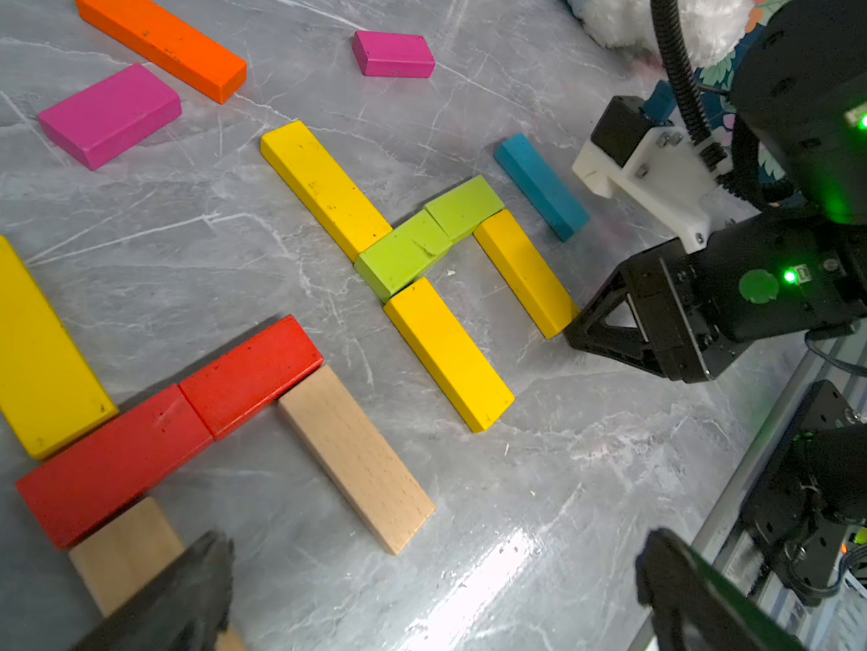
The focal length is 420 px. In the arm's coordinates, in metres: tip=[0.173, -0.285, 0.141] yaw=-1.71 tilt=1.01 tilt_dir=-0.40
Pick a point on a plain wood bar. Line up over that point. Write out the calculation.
Plain wood bar: at (355, 458)
Where the gripper would land: (340, 551)
Gap right in the picture ~ 0.000 m
Gap up in the picture ~ 0.037 m
Picture right, in the arm's axes = (cos(yaw), sin(yaw)) = (cos(-1.71), sin(-1.71)) = (-0.139, -0.990)
Picture up, in the arm's axes = (-sin(yaw), cos(yaw)) = (0.990, -0.139)
Move = gap right * picture right + gap up * picture up = 0.000 * (-0.139, -0.990) + 0.037 * (0.990, -0.139) = (0.037, -0.005) m
New position = tip + move = (0.173, -0.285) + (0.037, -0.005) = (0.210, -0.290) m
Length of the move = sqrt(0.037**2 + (-0.005)**2) = 0.037 m
Lined up already (within 0.02 m)? 0.037 >= 0.02, so no
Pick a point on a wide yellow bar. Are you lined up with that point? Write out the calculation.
Wide yellow bar: at (12, 342)
Where the gripper would land: (340, 551)
Gap right in the picture ~ -0.144 m
Gap up in the picture ~ 0.070 m
Picture right, in the arm's axes = (cos(yaw), sin(yaw)) = (cos(-1.71), sin(-1.71)) = (-0.139, -0.990)
Picture up, in the arm's axes = (-sin(yaw), cos(yaw)) = (0.990, -0.139)
Move = gap right * picture right + gap up * picture up = -0.144 * (-0.139, -0.990) + 0.070 * (0.990, -0.139) = (0.089, 0.133) m
New position = tip + move = (0.173, -0.285) + (0.089, 0.133) = (0.262, -0.152) m
Length of the move = sqrt(0.089**2 + 0.133**2) = 0.160 m
Lined up (within 0.02 m)? 0.160 >= 0.02, so no
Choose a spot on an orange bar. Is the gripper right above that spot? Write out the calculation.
Orange bar: at (161, 35)
Where the gripper would land: (340, 551)
Gap right in the picture ~ -0.142 m
Gap up in the picture ~ 0.255 m
Picture right, in the arm's axes = (cos(yaw), sin(yaw)) = (cos(-1.71), sin(-1.71)) = (-0.139, -0.990)
Picture up, in the arm's axes = (-sin(yaw), cos(yaw)) = (0.990, -0.139)
Move = gap right * picture right + gap up * picture up = -0.142 * (-0.139, -0.990) + 0.255 * (0.990, -0.139) = (0.272, 0.105) m
New position = tip + move = (0.173, -0.285) + (0.272, 0.105) = (0.445, -0.180) m
Length of the move = sqrt(0.272**2 + 0.105**2) = 0.292 m
Lined up (within 0.02 m)? 0.292 >= 0.02, so no
